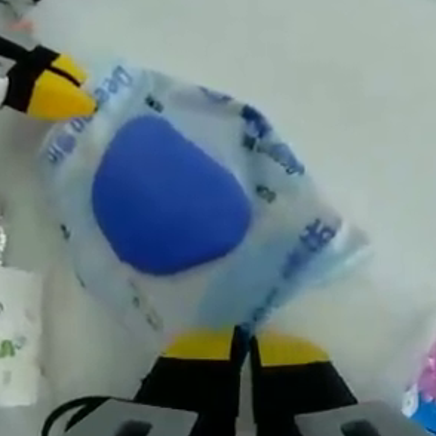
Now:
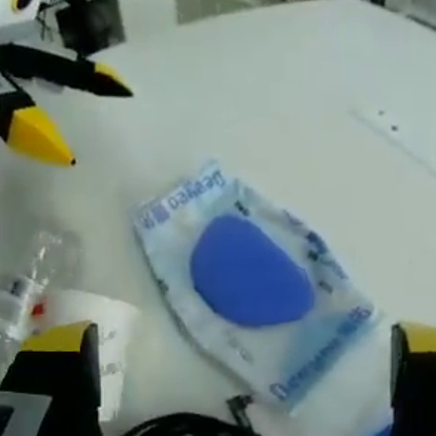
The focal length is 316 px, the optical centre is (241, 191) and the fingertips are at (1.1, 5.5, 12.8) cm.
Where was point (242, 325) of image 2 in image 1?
[153, 273]
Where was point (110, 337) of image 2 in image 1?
out of view
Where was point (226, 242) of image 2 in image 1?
[131, 157]
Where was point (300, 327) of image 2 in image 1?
[229, 264]
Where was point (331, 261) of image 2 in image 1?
[275, 146]
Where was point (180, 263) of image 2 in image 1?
[82, 199]
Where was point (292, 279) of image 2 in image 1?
[217, 190]
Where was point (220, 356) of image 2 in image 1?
[124, 322]
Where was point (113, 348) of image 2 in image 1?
[3, 323]
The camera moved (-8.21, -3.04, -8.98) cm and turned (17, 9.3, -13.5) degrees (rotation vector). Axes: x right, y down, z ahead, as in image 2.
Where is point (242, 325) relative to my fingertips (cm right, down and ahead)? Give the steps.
In image 1: (153, 273)
Lens distortion: small
Without the rotation = (153, 273) rotated by (-17, -9.3, 13.5) degrees = (46, 359)
Parallax in x = 46 - 242 = -196 px
Pixels from centre = 46 - 241 = -195 px
Depth = (focal length * move right - pixels from centre * move ahead) / parallax = (316 * (-8.21) - (-195) * (-8.98)) / (-196) = (-2594.36 - 1751.1) / (-196) = -4345.46 / (-196) = 22.2 cm
Right of the camera: about 0.1 cm
Down from the camera: about 10.0 cm
From the fingertips = (right, down, depth) - fingertips = (0.1, 10.0, 22.2) - (1.1, 5.5, 12.8) = (-1.0, 4.5, 9.4) cm
Between the fingers? no
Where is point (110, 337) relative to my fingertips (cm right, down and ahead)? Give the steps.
In image 1: out of view, so can't triangulate
Depth: about 16.8 cm
Right of the camera: about -8.1 cm
Down from the camera: about 9.0 cm
From the fingertips = (right, down, depth) - fingertips = (-8.1, 9.0, 16.8) - (1.1, 5.5, 12.8) = (-9.2, 3.5, 4.0) cm
Between the fingers? no
